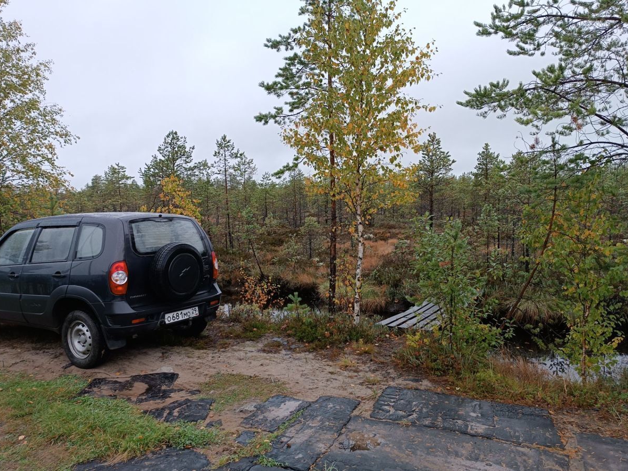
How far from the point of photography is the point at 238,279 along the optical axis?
1865 centimetres

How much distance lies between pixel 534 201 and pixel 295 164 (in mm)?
4646

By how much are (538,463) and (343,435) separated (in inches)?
53.3

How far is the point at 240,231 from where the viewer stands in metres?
22.3

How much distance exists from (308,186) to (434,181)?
52.9 feet

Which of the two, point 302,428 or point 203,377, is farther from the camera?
point 203,377

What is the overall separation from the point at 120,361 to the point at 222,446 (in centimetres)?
263

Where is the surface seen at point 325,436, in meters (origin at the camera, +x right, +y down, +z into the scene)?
(0.09, 1.57, 2.77)

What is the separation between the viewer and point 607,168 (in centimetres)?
386

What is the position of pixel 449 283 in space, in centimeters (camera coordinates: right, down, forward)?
(159, 57, 412)

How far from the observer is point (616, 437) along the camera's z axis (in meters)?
2.73

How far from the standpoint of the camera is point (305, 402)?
11.2 feet

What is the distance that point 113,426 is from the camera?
2.96 metres

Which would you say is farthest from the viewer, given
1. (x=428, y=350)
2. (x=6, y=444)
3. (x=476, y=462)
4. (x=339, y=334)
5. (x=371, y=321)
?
(x=371, y=321)

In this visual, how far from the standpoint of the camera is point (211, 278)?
524cm

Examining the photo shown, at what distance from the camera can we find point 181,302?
470 cm

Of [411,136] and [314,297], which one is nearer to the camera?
[411,136]

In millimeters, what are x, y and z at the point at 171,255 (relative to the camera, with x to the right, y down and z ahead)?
(-1762, 248, 4409)

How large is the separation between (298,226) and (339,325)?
30433mm

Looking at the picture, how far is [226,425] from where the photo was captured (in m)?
3.03

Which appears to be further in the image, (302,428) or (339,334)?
(339,334)

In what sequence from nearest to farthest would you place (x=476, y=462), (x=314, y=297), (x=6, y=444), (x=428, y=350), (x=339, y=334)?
(x=476, y=462) < (x=6, y=444) < (x=428, y=350) < (x=339, y=334) < (x=314, y=297)

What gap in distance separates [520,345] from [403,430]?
897 centimetres
